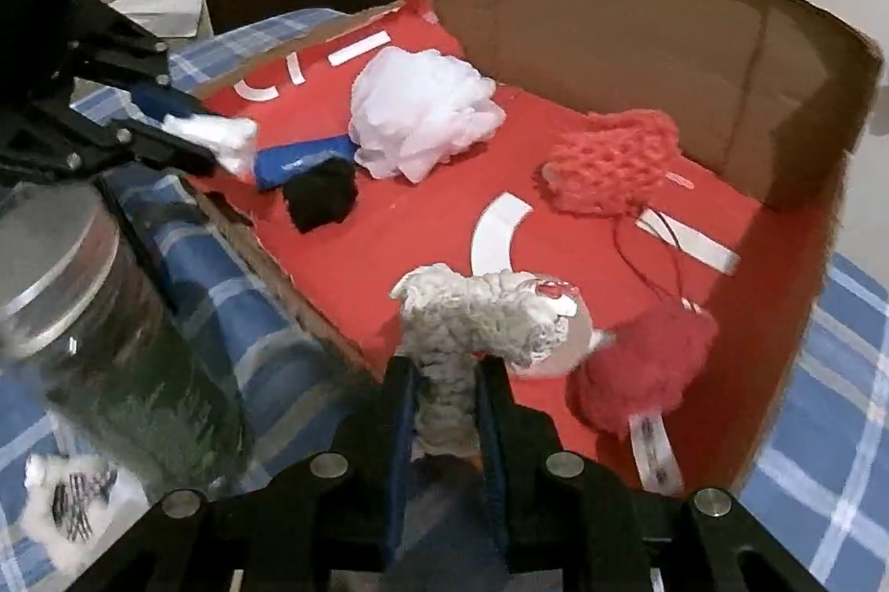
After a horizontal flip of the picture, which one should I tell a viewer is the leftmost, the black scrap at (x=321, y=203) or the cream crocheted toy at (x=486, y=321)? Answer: The cream crocheted toy.
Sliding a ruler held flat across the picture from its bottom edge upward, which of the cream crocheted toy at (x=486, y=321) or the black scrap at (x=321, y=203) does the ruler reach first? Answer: The cream crocheted toy.
